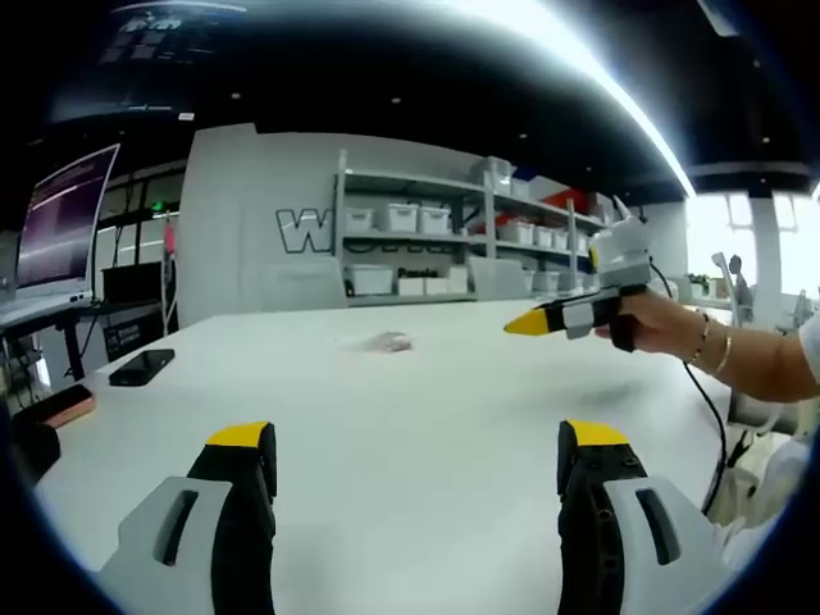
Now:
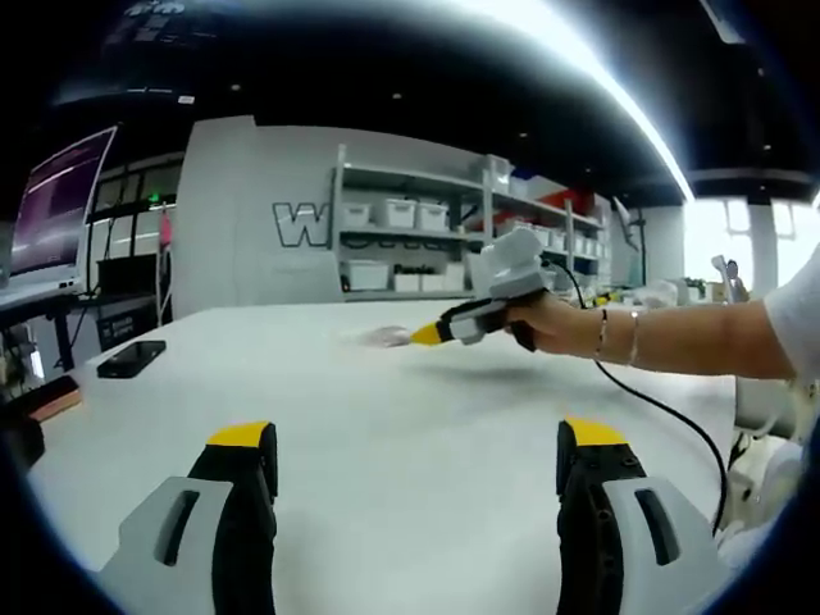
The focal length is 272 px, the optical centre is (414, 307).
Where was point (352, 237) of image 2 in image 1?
[356, 242]
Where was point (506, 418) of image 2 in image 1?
[503, 420]
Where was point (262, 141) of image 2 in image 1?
[263, 148]
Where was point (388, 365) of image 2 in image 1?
[390, 370]
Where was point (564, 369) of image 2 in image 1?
[563, 371]
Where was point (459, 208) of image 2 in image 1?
[461, 210]
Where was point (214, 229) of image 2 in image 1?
[218, 237]
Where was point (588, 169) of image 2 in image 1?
[589, 168]
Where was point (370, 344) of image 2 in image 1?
[374, 349]
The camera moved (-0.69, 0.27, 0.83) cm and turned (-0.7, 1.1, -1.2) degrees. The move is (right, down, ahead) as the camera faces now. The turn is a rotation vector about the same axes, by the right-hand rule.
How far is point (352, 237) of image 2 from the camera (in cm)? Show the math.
Match in image 1: (356, 242)
Lens distortion: small
With the camera's turn undone = (356, 242) rotated by (0.7, -1.1, 1.2) degrees = (352, 237)
Shift in x = 352 - 352 = 0 px, too small to triangulate
Estimated depth ~ 307.1 cm
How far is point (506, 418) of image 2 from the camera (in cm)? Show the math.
Match in image 1: (503, 420)
Lens distortion: too large to triangulate
Estimated depth ~ 21.6 cm
